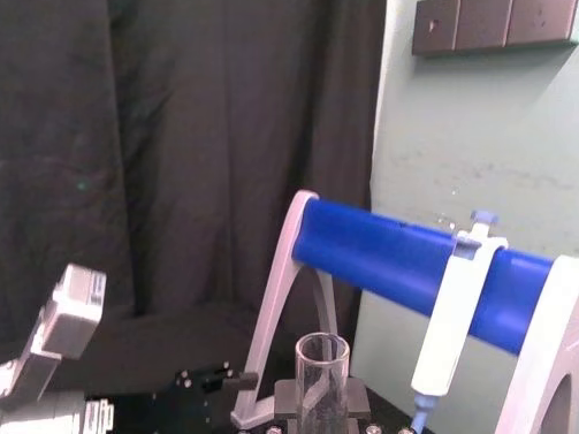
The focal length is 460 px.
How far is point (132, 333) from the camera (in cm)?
75.6
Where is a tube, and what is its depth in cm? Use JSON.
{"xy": [322, 353], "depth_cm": 14.3}
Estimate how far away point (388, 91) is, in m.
0.905
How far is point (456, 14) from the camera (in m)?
0.723
